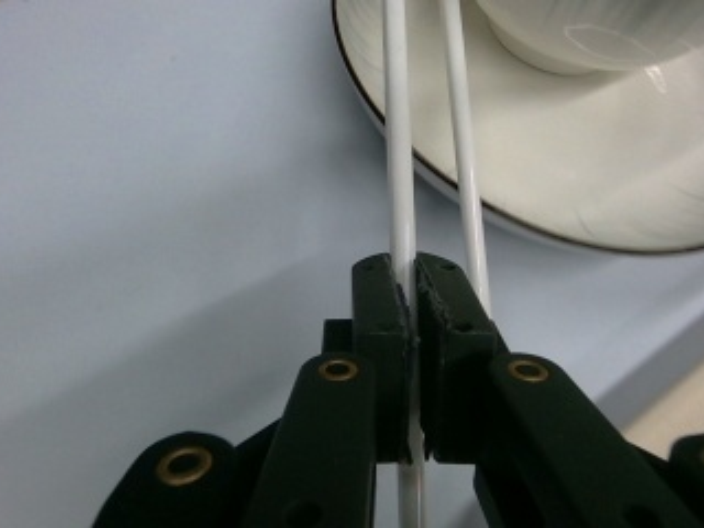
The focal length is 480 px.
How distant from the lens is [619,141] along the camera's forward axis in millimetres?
186

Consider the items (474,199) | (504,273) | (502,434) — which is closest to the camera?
(502,434)

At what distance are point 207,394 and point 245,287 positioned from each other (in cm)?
3.5

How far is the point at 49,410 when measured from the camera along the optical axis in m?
0.134

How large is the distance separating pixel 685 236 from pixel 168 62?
7.58 inches

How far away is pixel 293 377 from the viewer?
14.4cm

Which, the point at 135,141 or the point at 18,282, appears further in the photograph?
the point at 135,141

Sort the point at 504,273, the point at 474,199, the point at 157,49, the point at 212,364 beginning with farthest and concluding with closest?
the point at 157,49 > the point at 504,273 > the point at 212,364 > the point at 474,199

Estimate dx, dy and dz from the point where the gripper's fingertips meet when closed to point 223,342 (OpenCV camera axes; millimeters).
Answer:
(-51, 16, 33)

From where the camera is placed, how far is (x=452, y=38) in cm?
13.7

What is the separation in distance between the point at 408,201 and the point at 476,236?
2.5 centimetres

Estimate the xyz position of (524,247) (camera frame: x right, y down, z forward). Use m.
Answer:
(0.062, -0.006, 0.170)

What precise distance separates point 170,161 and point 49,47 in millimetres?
70

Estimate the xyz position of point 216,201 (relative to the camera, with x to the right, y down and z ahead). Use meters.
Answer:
(-0.046, -0.021, 0.164)

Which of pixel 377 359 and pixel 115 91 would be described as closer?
pixel 377 359

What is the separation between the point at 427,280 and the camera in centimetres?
9.3

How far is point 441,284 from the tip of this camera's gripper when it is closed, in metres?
0.024

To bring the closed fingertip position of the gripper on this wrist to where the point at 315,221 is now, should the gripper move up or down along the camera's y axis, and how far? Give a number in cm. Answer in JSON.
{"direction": "up", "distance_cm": 2.2}

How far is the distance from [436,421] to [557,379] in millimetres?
21

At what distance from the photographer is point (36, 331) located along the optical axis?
142 mm

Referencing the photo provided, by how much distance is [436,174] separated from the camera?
132 mm

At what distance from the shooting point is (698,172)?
0.178m

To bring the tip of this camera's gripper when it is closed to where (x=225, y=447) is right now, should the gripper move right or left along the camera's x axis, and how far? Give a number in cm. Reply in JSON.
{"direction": "left", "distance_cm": 2.8}

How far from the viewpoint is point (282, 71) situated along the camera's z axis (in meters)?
0.188

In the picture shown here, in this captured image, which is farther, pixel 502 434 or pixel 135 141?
pixel 135 141

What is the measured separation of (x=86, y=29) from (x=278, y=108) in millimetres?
82

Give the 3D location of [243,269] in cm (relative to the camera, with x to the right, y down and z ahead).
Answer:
(-3.5, 0.2, 15.6)
